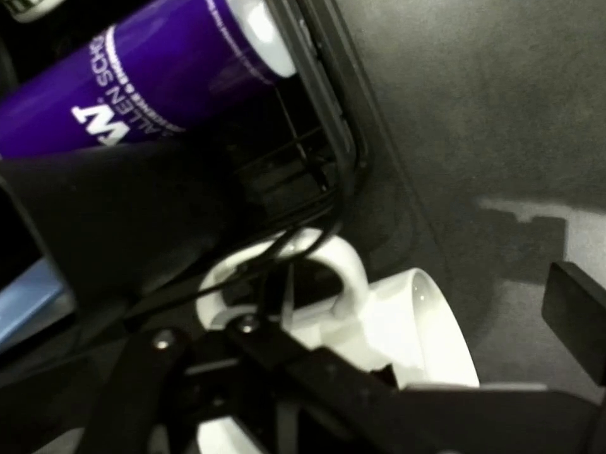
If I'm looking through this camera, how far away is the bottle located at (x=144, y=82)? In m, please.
I'd estimate 0.175 m.
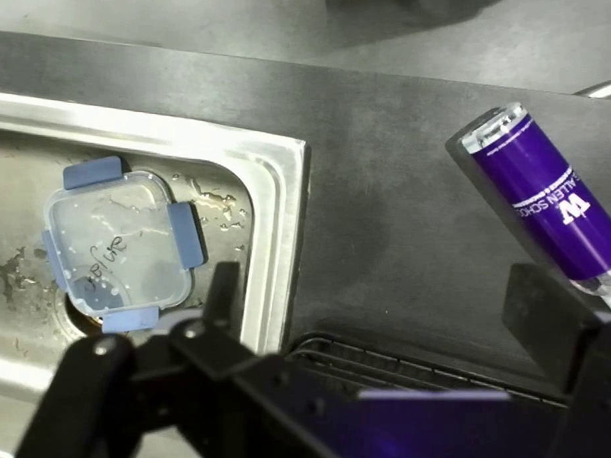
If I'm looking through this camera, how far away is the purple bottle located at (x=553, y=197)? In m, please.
I'd estimate 0.348 m.
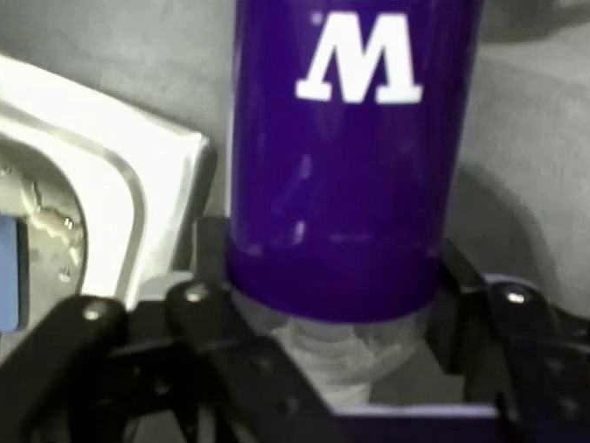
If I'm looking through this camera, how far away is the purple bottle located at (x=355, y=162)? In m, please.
I'd estimate 0.126 m.
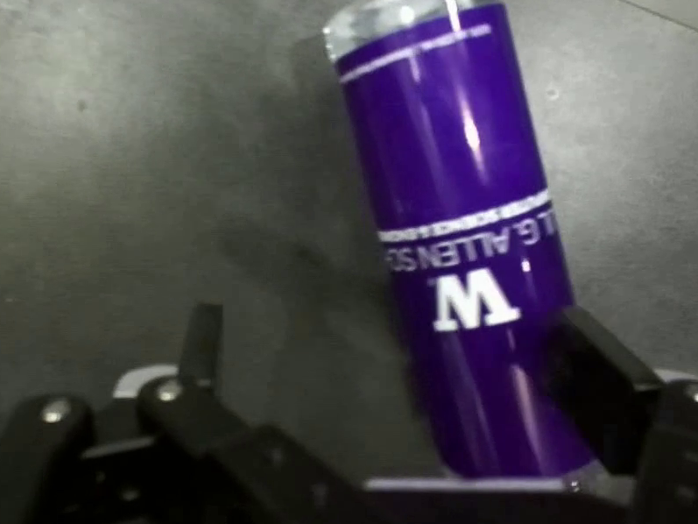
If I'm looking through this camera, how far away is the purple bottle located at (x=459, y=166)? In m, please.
I'd estimate 0.164 m.
